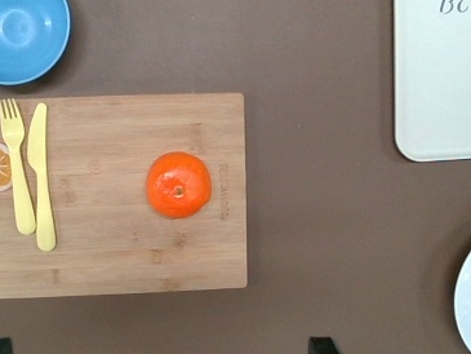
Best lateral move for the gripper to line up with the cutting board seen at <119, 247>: left.
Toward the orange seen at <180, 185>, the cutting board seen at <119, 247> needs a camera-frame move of 0.07 m to the right, 0.08 m up and 0.06 m back.
